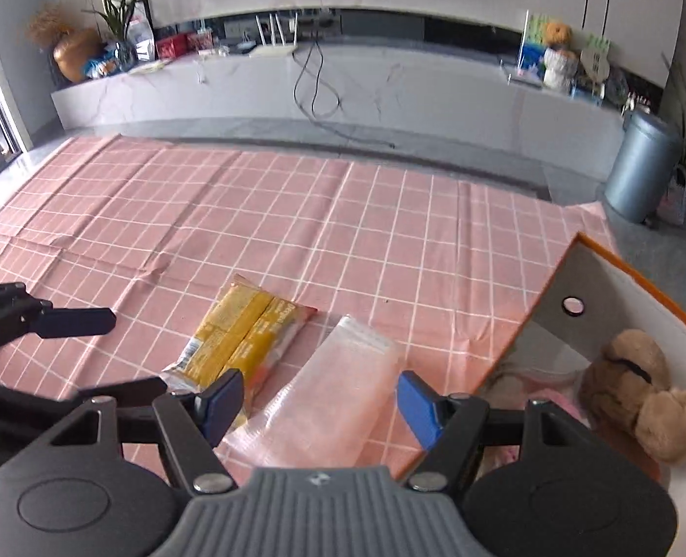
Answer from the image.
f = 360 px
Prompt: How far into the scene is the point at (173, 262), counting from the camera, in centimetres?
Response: 38.1 centimetres

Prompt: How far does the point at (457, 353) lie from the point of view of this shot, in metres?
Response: 0.304 metres

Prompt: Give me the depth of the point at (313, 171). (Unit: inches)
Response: 19.4 inches

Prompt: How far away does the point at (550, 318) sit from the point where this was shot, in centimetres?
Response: 29.5 centimetres

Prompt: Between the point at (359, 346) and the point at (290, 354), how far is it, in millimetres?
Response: 59 millimetres

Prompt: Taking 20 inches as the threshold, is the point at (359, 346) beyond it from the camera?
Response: No

